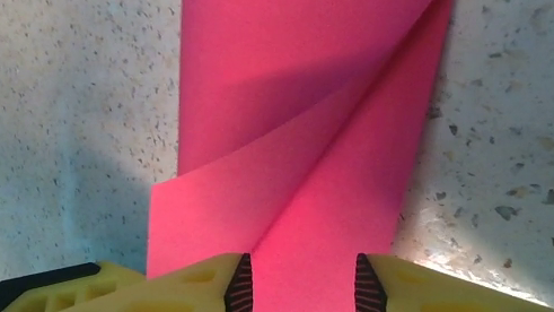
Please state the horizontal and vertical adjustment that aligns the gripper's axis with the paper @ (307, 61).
right: 0 centimetres; up: 3 centimetres
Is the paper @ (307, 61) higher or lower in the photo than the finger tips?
higher
